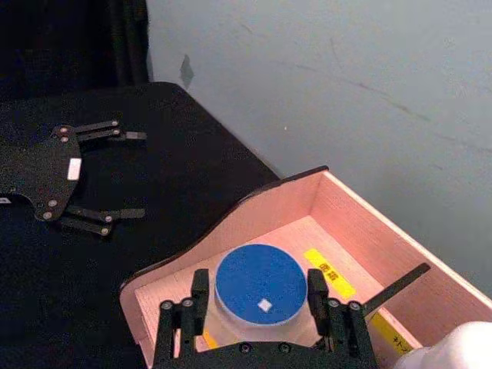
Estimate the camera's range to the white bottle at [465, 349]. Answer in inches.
3.9 in
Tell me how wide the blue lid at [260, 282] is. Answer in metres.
0.047 m
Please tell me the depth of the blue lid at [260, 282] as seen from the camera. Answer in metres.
0.156 m
